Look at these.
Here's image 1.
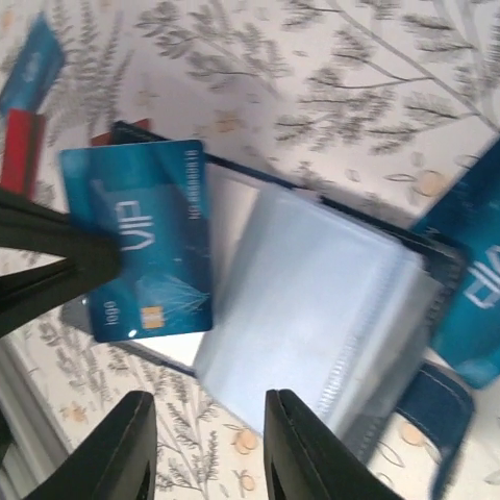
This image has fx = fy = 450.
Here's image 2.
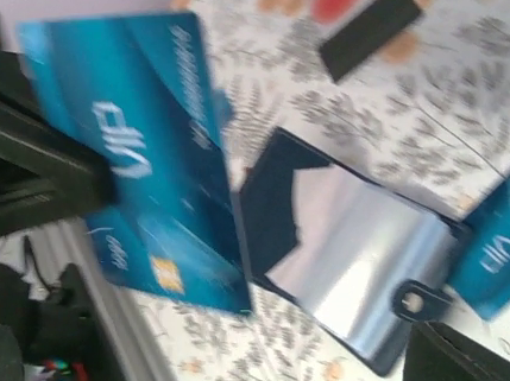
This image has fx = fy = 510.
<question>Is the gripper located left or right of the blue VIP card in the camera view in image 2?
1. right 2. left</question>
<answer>1. right</answer>
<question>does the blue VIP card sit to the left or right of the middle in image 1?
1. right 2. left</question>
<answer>2. left</answer>
